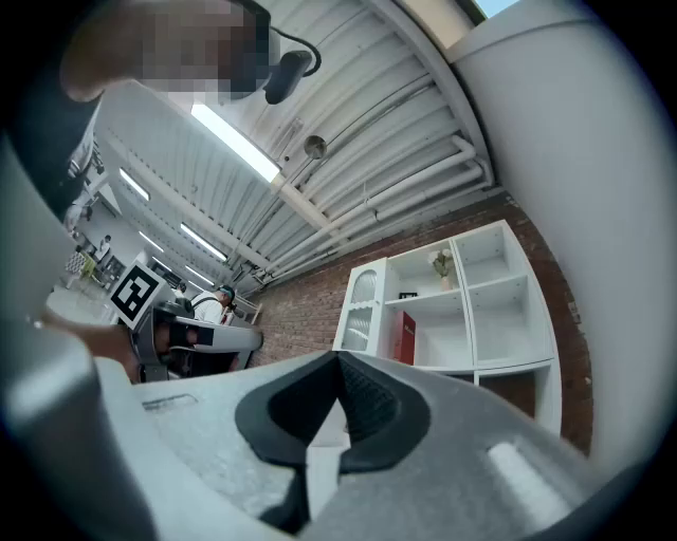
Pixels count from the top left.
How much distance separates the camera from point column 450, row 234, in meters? 1.13 m.
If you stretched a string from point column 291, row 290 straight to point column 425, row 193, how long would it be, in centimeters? 237 cm.
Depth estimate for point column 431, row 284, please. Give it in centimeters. 93 cm.
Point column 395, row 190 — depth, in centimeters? 121 cm.
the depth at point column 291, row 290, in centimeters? 266 cm.
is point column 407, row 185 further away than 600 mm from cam Yes.
